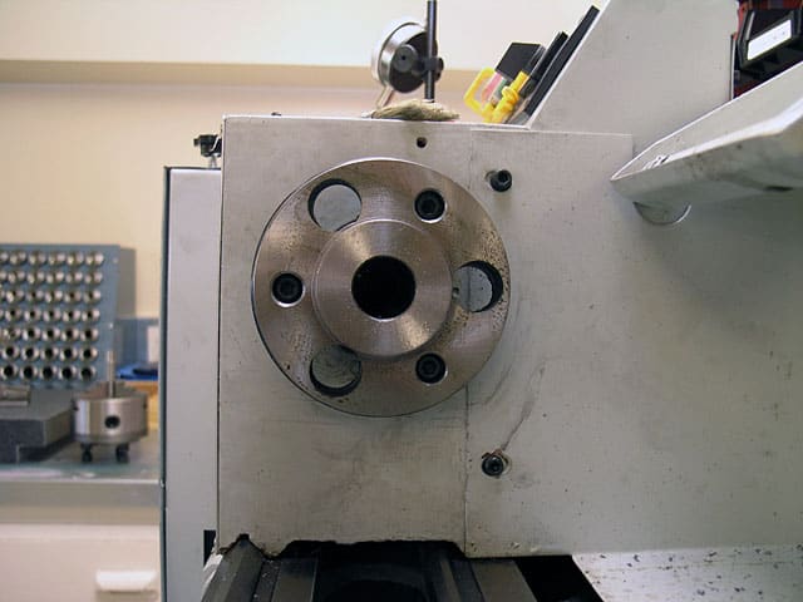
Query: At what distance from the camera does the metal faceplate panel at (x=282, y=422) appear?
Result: From where the picture was taken, the metal faceplate panel at (x=282, y=422) is about 28.4 cm away.
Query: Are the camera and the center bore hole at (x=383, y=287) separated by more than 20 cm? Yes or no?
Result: yes
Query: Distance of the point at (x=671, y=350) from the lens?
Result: The point at (x=671, y=350) sits 29.5 cm from the camera.
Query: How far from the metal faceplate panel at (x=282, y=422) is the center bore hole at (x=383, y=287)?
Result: The estimated distance from the metal faceplate panel at (x=282, y=422) to the center bore hole at (x=383, y=287) is 5.8 cm.
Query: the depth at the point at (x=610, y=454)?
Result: The camera's distance to the point at (x=610, y=454) comes out to 29.3 cm.
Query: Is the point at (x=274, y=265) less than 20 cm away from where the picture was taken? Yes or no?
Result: no
